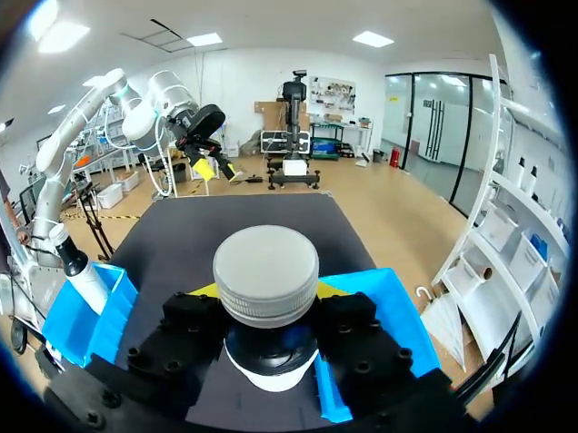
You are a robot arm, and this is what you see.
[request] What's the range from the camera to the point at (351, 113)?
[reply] 395 cm.
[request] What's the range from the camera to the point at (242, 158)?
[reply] 364 cm.
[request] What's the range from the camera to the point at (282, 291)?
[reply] 6 cm.
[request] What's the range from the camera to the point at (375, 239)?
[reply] 174 cm.
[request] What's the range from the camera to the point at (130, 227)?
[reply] 157 cm.
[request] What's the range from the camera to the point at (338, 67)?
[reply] 328 cm.
